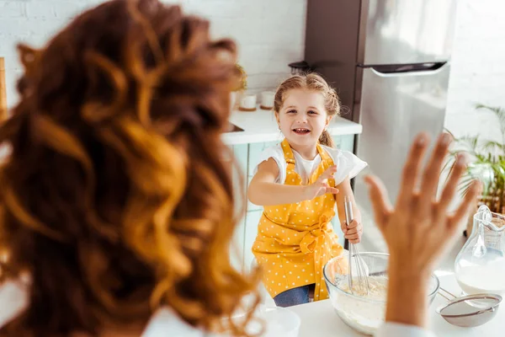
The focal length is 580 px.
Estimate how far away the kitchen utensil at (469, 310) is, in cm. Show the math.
Opposite edges: (438, 292), (502, 300)
True size: about 14.2 cm
Apparent size = sqrt((502 - 438)^2 + (300 - 292)^2) = 64 px
Distance from the camera = focal length * true size / apparent size = 580 * 14.2 / 64 = 128.7 cm
